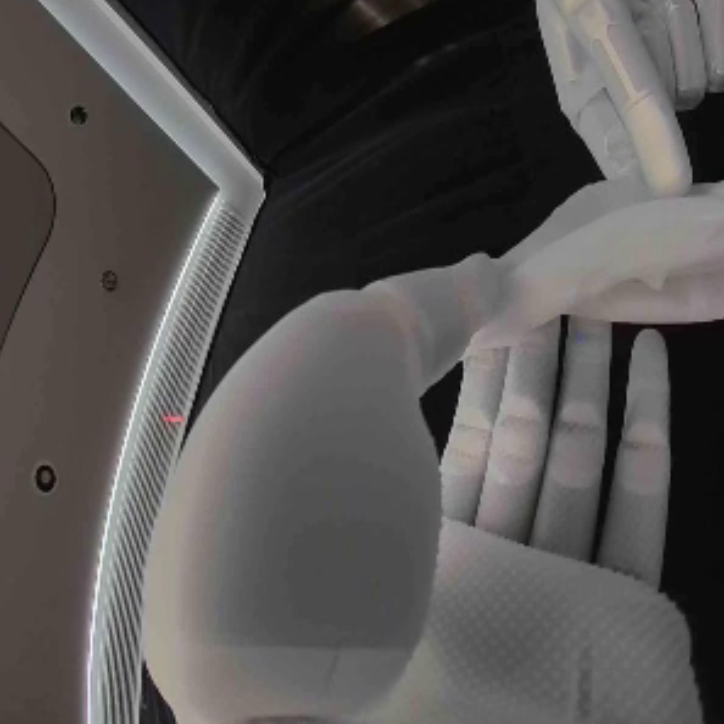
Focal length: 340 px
The distance from the camera to pixel 157,342 is 1.281 m.
Between pixel 225,127 and pixel 179,62, the one closer to the camera is pixel 179,62.
The segment joining pixel 159,403 and pixel 359,49 has a length of 1.403 m.
The range from the camera to pixel 159,403 is 1.267 m.
The Euclidean distance from pixel 157,342 to pixel 444,79 measures 1.418 m.
Going straight from pixel 225,127 to pixel 396,57 covers 0.927 m.
From the lens, pixel 359,49 is about 1.072 m away.
The depth of pixel 396,57 is 1.066 m.
